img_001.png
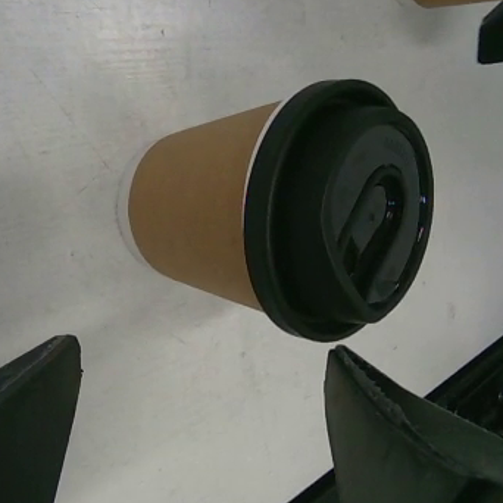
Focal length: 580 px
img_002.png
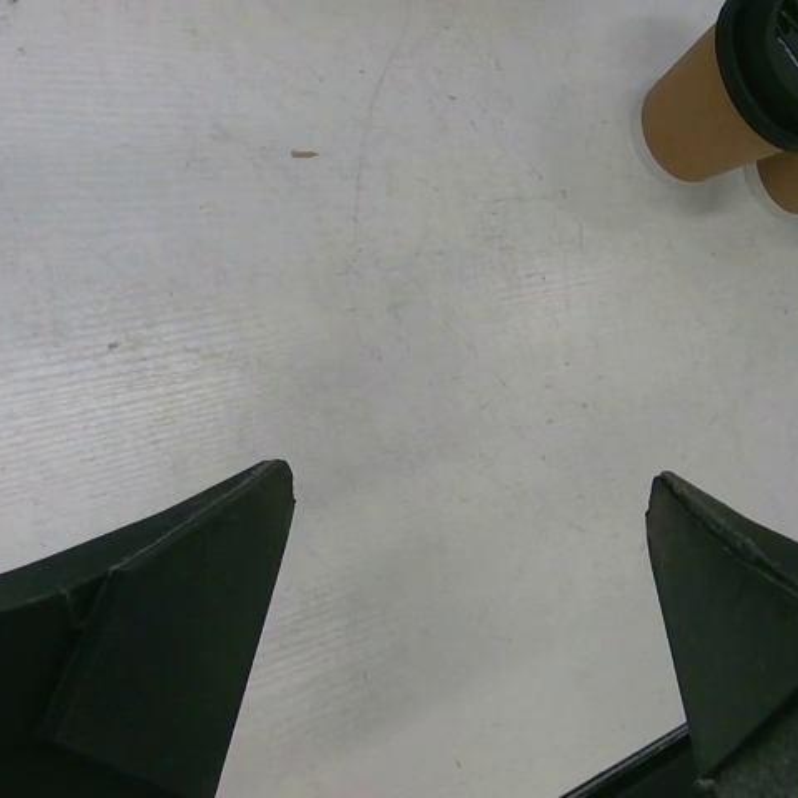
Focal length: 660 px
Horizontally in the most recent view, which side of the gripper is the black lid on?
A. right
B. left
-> A
